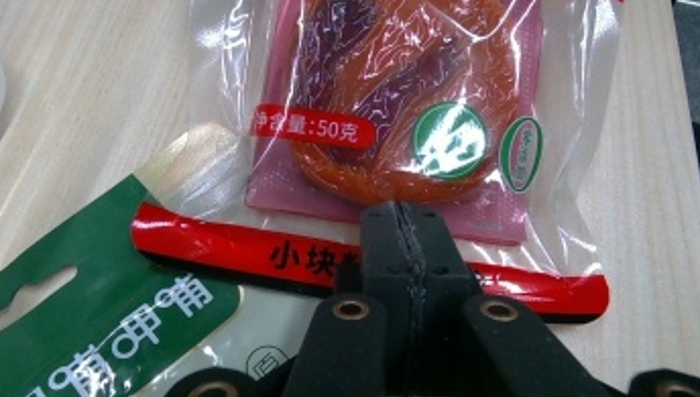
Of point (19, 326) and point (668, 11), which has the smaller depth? point (19, 326)
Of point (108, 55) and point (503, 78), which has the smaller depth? point (503, 78)
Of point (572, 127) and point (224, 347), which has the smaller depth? point (224, 347)
